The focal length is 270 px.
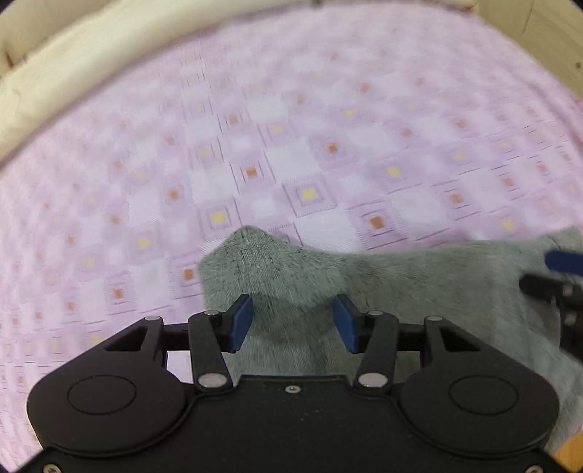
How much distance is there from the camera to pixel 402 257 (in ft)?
0.55

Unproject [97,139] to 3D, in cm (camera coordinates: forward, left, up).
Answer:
(31.8, 29.4, 16.8)

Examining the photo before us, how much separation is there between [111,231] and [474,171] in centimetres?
36.7

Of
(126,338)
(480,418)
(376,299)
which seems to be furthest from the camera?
(376,299)

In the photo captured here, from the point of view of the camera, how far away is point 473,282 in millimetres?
157

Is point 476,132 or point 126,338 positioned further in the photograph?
point 476,132

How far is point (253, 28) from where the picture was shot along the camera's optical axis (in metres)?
0.38

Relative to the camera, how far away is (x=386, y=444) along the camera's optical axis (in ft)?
0.14

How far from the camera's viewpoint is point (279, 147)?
0.25 meters

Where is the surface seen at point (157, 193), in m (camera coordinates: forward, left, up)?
(0.254, 0.136, 0.058)

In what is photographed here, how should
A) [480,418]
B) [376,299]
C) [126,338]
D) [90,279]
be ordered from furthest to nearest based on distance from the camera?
[90,279], [376,299], [126,338], [480,418]

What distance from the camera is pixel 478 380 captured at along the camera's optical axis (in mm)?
56

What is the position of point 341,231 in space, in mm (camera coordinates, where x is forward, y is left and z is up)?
(209, -38, 15)

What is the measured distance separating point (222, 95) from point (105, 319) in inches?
11.42

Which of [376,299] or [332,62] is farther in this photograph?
[332,62]

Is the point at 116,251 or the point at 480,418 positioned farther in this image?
the point at 116,251

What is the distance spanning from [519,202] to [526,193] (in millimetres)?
20

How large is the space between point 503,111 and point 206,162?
36.7 centimetres

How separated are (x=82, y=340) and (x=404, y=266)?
0.28 m

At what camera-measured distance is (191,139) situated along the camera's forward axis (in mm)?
280

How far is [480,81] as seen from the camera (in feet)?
0.88

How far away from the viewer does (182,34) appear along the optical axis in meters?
0.41

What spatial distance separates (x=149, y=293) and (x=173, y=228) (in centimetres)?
6.2
